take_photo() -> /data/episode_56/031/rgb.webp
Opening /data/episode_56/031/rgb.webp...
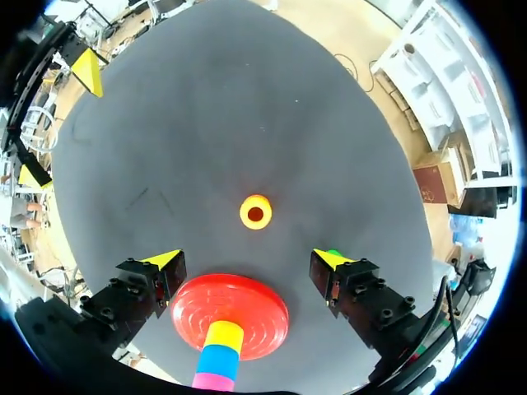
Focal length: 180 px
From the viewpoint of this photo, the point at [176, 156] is 20.4 centimetres away.
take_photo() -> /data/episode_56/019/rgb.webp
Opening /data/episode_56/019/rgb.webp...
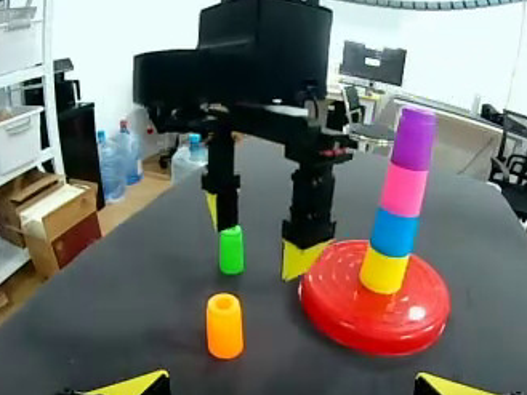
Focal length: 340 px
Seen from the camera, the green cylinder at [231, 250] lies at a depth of 38.3 centimetres.
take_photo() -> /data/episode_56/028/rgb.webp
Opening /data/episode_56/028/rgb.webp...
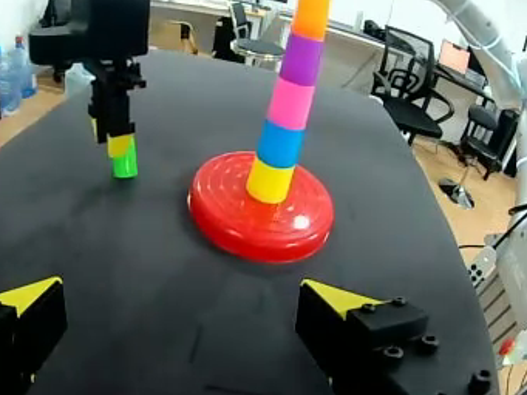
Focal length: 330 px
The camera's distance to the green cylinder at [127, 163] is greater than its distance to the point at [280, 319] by 7.7 centimetres.
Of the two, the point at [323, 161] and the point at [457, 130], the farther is the point at [457, 130].
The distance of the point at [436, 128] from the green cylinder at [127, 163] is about 204.5 centimetres.
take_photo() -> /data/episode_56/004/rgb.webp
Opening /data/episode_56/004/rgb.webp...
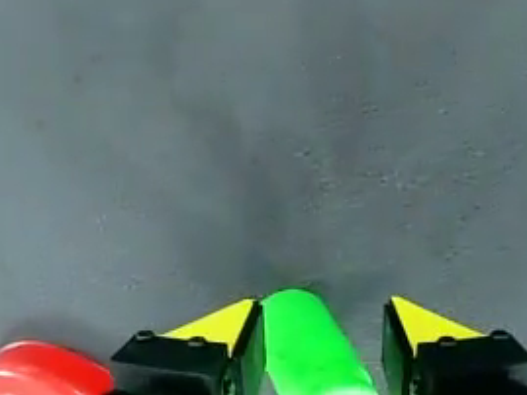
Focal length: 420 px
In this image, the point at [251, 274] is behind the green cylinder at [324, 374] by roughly 5.5 centimetres.
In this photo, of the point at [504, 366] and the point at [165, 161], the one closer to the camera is the point at [504, 366].
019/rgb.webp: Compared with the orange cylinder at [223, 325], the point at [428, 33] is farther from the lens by 215.4 centimetres.
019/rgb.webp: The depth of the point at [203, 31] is 20.4 centimetres.
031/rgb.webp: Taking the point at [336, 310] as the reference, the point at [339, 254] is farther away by 12.6 centimetres.
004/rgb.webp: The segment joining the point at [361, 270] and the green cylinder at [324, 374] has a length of 5.3 centimetres.
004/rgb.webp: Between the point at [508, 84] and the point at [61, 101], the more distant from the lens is the point at [61, 101].
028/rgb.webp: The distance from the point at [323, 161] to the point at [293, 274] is 25.8 centimetres.
